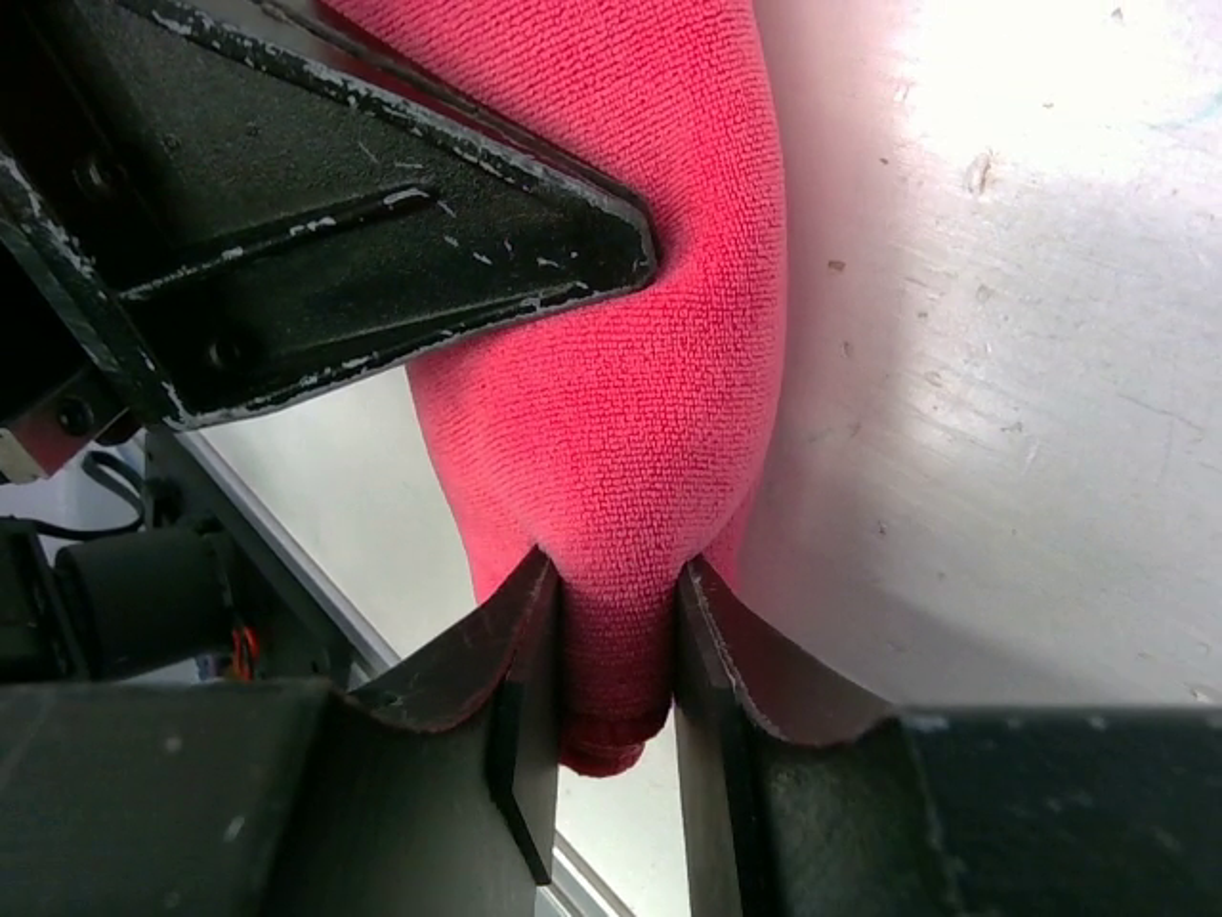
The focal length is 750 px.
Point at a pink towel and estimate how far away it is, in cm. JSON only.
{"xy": [596, 434], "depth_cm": 12.2}
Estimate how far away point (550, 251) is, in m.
0.117
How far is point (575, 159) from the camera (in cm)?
11.7
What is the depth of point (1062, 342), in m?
0.122
